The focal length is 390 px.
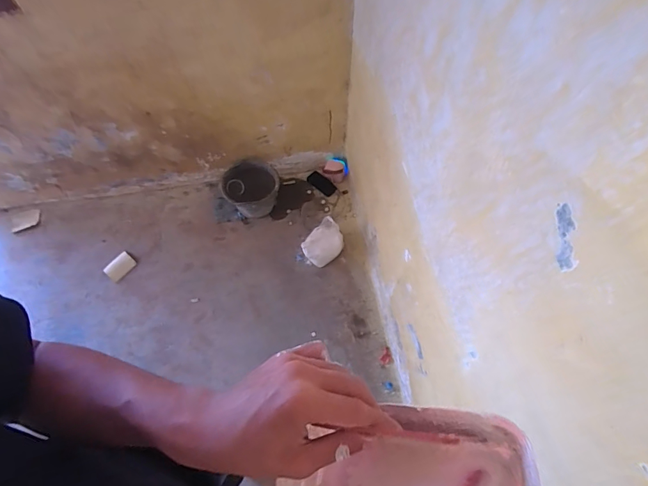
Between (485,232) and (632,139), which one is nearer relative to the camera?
(632,139)

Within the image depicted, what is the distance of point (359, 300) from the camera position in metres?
1.687

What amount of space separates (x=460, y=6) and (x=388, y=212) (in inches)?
27.34

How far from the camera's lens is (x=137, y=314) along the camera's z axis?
5.527 feet

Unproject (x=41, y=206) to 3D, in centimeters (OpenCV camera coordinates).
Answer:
(-138.7, -18.1, 193.1)

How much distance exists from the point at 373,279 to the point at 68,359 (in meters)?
1.355

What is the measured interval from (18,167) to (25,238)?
350 mm

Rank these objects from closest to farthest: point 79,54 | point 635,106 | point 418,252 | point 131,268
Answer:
point 635,106 < point 418,252 < point 79,54 < point 131,268

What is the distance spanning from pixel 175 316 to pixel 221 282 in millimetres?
232

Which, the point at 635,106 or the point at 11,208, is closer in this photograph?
the point at 635,106

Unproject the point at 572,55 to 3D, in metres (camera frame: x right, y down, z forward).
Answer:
(0.257, -0.194, 0.407)

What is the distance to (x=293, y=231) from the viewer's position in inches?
73.33

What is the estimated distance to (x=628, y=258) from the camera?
0.372 m

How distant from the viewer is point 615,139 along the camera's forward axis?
1.210 feet

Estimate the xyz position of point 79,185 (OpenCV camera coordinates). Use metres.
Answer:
(-1.174, -0.278, 1.883)

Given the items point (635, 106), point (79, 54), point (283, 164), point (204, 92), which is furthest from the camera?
point (283, 164)

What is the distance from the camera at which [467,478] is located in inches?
13.11

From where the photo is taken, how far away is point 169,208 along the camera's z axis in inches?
75.01

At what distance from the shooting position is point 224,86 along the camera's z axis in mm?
1553

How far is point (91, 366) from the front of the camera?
1.207 feet

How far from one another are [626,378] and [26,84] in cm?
182.1

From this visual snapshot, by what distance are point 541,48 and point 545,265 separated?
0.849 feet

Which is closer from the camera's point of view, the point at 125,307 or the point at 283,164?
the point at 125,307
